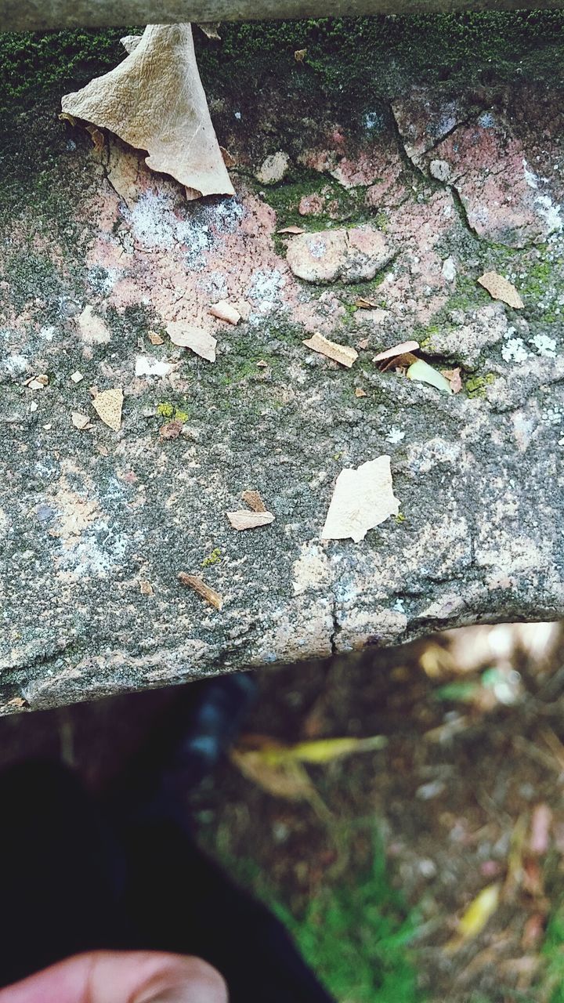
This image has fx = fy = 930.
How wide do my fingers need to spread to hold the yellow dried leaf @ (475, 917)? No need to be exact.
=> Close to 21 millimetres.
How far is the yellow dried leaf @ (475, 917) from where the picture was taken? No need to be exact.
=> 815 millimetres from the camera.
Length of the yellow dried leaf @ (475, 917)? No need to be exact.
=> Roughly 75 millimetres at its longest.
